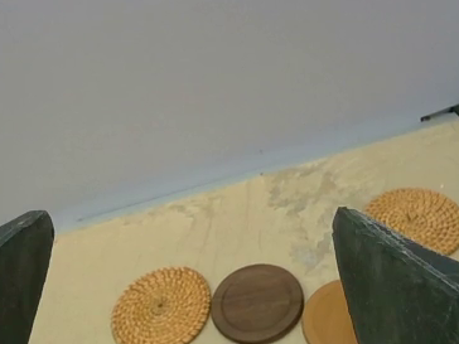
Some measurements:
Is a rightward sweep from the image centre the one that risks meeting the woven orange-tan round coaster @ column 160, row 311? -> No.
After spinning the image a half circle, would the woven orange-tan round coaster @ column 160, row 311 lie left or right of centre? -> Right.
